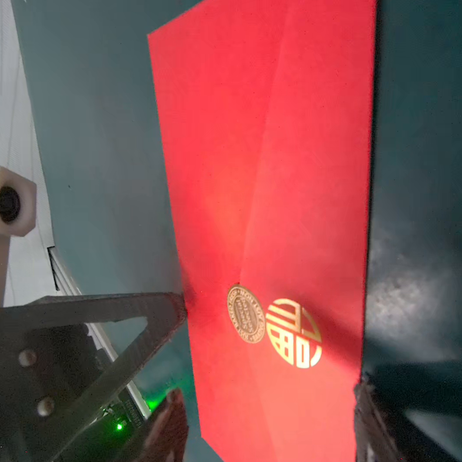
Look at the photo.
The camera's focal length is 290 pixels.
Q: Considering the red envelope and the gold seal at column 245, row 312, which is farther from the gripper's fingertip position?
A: The red envelope.
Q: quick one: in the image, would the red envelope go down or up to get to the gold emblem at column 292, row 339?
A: Down.
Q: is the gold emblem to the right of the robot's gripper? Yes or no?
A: Yes.
